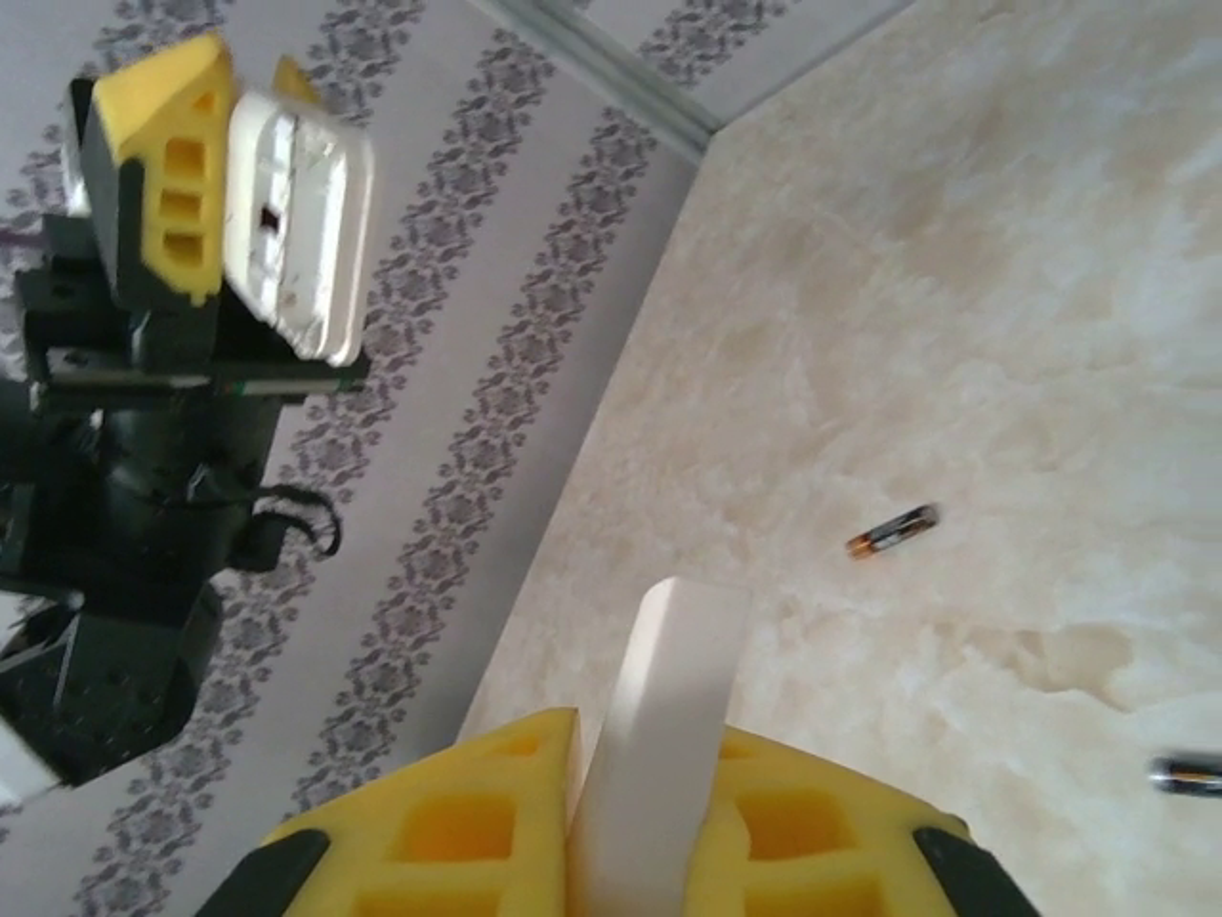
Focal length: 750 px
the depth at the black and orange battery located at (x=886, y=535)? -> Around 339 mm.
